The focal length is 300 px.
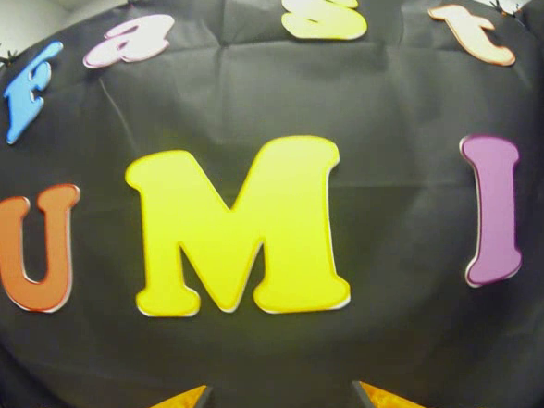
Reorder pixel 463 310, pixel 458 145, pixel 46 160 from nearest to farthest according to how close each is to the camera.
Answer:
pixel 463 310
pixel 458 145
pixel 46 160

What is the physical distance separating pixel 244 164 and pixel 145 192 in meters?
0.181

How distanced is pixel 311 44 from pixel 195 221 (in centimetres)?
46.6

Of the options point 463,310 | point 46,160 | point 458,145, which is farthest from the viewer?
point 46,160

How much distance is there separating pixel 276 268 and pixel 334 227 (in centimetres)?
11.8

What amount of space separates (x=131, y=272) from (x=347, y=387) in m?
0.451

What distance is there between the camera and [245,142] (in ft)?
1.612

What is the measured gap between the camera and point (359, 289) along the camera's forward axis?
436 mm

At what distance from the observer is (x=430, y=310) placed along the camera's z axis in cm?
42.4

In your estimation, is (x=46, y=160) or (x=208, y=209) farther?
(x=46, y=160)

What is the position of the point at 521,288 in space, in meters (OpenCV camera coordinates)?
(0.507, 0.163, 0.419)

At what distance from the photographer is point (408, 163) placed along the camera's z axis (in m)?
0.470

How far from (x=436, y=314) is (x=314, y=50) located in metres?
0.618

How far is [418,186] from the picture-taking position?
461mm

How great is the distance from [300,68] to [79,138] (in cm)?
47.8

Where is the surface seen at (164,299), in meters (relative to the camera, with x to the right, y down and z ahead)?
(-0.186, 0.177, 0.454)

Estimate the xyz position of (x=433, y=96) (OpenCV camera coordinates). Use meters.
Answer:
(0.313, -0.260, 0.497)

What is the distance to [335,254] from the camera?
17.58 inches

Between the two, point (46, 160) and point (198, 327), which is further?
point (46, 160)

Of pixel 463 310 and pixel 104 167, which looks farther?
pixel 104 167

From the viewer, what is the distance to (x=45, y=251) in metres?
0.494

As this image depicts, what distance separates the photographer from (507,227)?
0.437 m

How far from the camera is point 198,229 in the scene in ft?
1.526
